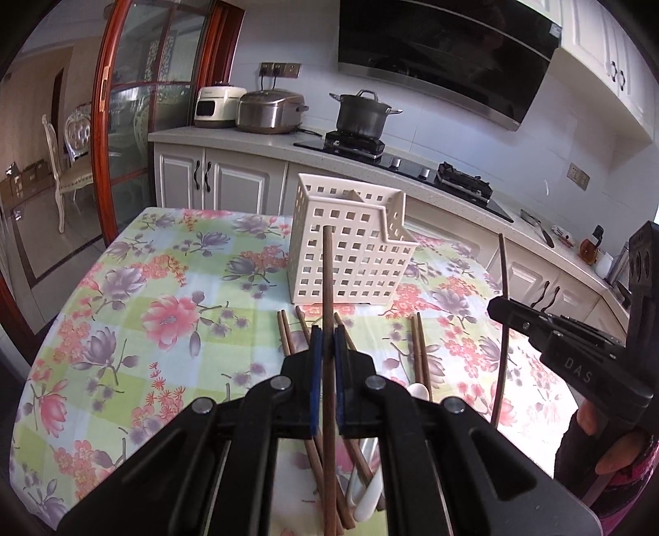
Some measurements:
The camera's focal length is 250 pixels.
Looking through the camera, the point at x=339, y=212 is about 25.5 centimetres away.
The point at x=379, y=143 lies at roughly 92.2 centimetres from the camera.
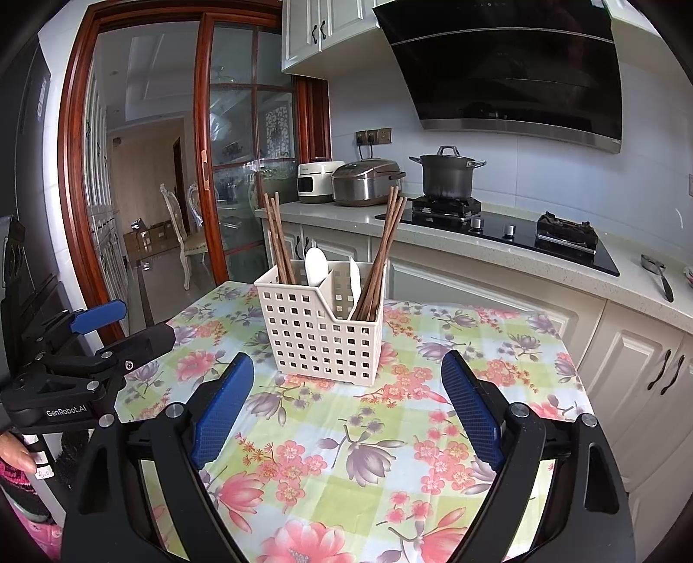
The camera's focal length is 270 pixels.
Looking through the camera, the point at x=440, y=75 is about 77.3 centimetres away.
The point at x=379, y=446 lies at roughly 25.7 centimetres from the camera.
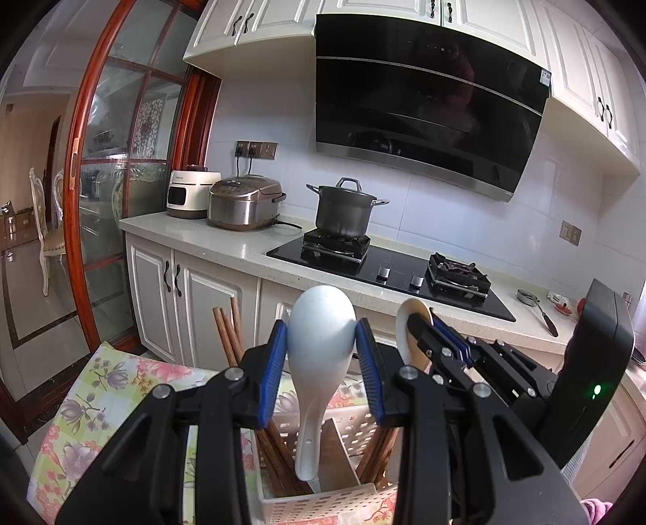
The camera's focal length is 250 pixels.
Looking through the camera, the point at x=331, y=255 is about 82.8 centimetres away.
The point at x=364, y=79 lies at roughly 73.0 centimetres from the camera.
